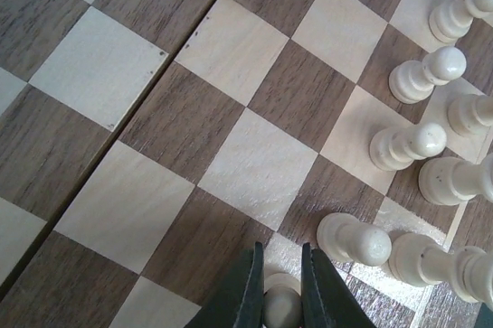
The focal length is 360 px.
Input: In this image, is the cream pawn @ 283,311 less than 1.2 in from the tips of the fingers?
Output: Yes.
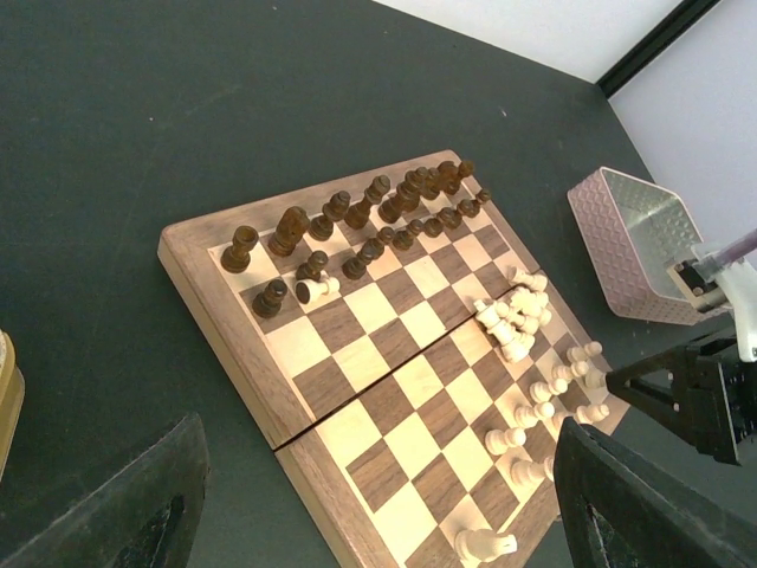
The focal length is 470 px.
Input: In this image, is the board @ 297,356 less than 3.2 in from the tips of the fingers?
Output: No.
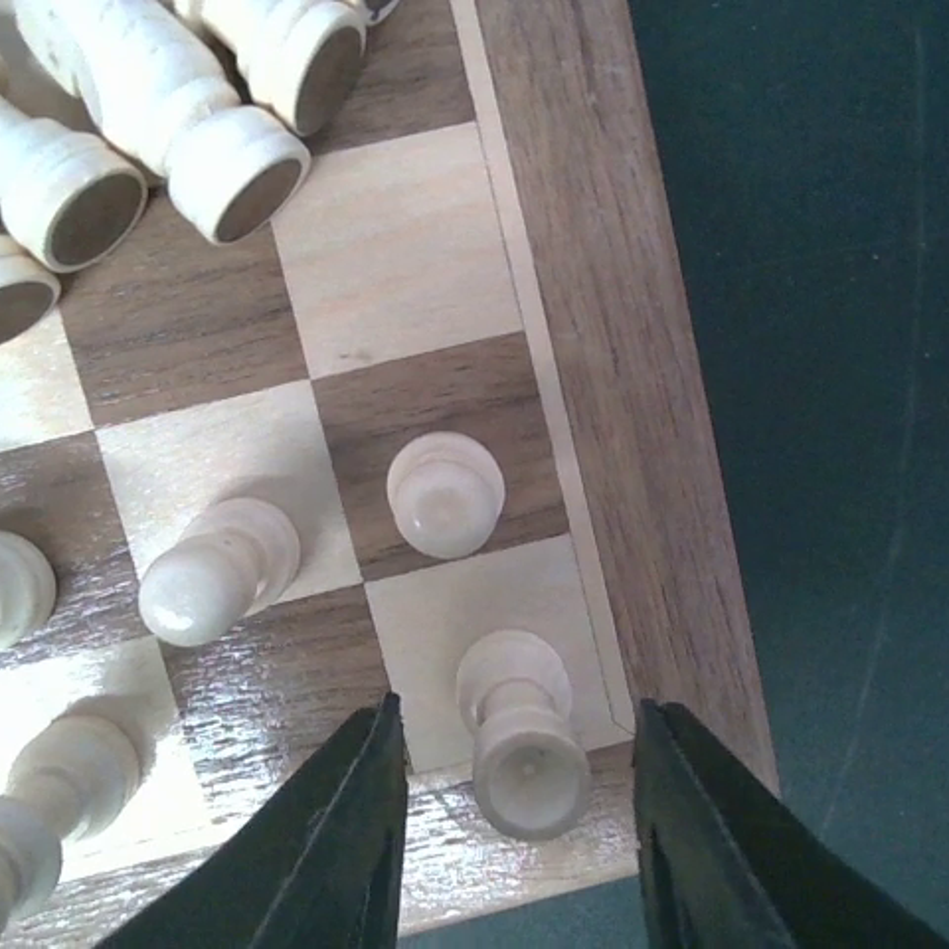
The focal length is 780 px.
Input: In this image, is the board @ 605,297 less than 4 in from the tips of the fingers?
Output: Yes.
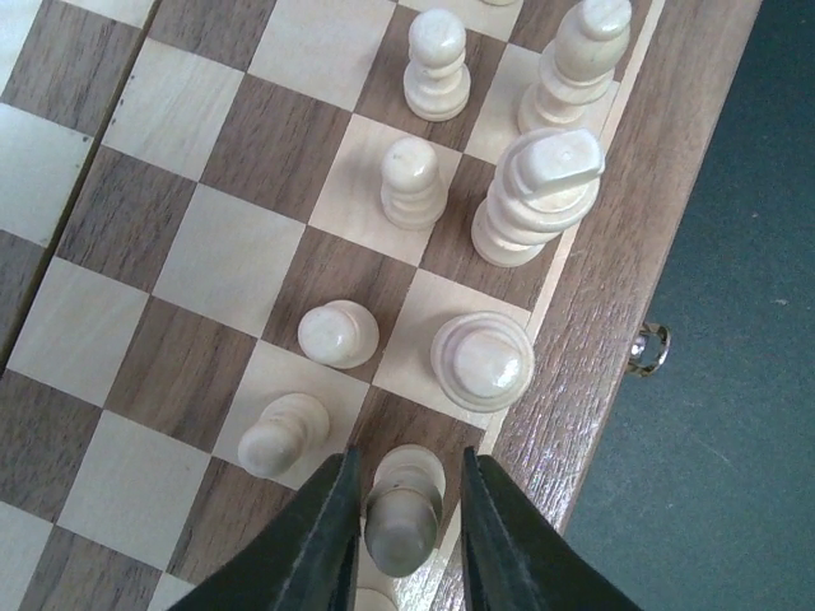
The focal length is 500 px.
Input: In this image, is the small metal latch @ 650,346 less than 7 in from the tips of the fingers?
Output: Yes.
